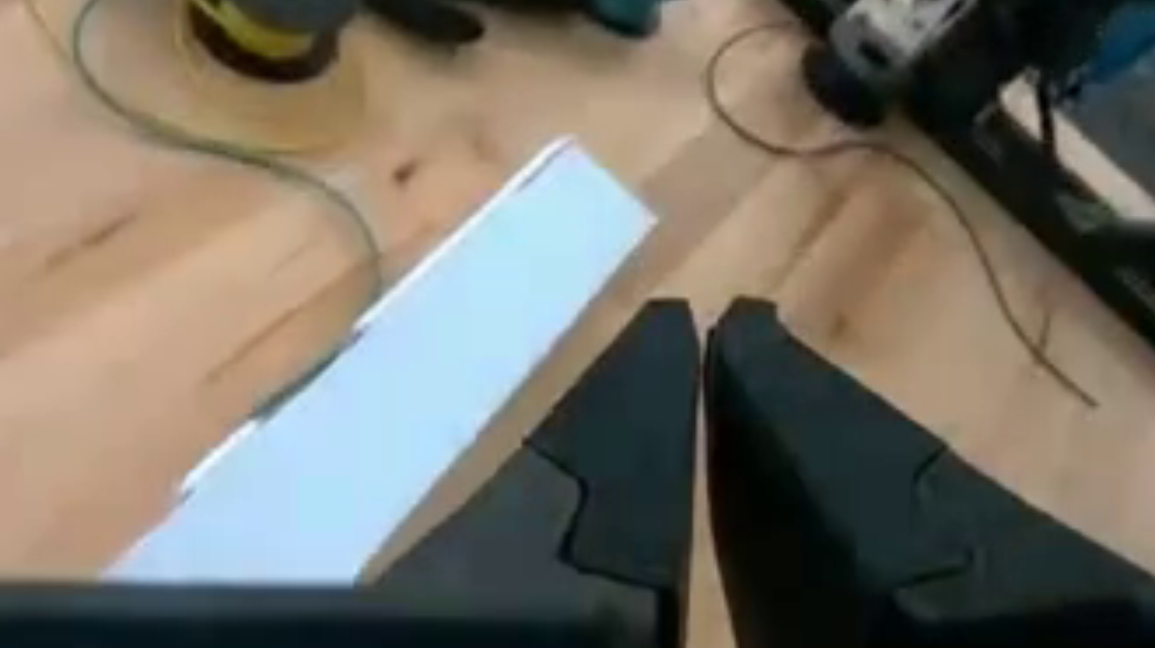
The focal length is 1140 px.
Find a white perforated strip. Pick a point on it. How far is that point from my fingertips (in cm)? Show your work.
Where the fingertips would meet: at (690, 362), depth ≈ 11.0 cm
White perforated strip: at (393, 383), depth ≈ 37.1 cm
Ahead = object depth - fingertip depth = 37.1 - 11.0 = 26.1 cm
Right of the fingertips ≈ -7.3 cm
Down from the fingertips ≈ 5.3 cm
Straight-line distance = √(ahead² + right² + down²) = √(26.1² + (-7.3)² + 5.3²) = 27.6 cm
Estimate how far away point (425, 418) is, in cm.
36.8
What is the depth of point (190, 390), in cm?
39.0
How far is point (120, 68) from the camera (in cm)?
46.2
